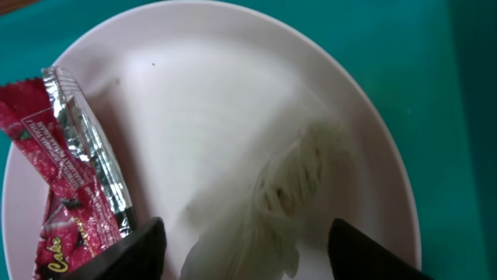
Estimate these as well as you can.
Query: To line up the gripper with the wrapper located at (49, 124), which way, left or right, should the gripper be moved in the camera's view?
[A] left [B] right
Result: A
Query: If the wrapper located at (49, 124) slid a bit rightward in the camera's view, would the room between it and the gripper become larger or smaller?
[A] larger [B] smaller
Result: B
